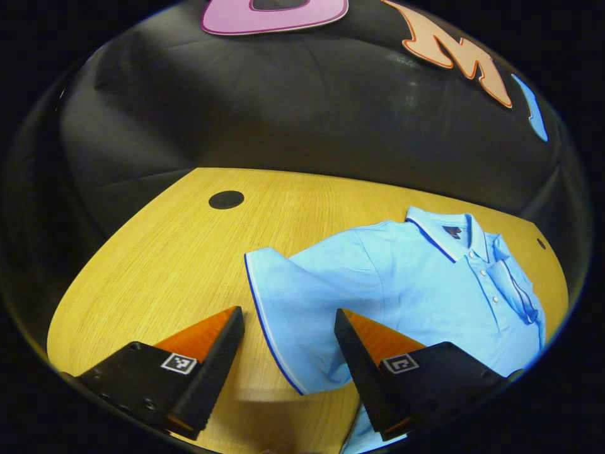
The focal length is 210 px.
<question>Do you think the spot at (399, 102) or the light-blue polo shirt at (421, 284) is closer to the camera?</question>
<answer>the light-blue polo shirt at (421, 284)</answer>
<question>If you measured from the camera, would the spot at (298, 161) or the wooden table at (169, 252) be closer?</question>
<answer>the wooden table at (169, 252)</answer>
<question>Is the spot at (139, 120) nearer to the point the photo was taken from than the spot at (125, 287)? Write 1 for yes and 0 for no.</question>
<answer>0</answer>
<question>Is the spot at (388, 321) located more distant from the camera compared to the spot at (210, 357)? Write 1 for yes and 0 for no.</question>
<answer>1</answer>
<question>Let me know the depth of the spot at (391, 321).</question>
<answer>~0.138 m</answer>
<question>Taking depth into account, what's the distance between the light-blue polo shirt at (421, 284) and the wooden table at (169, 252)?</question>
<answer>~0.262 m</answer>
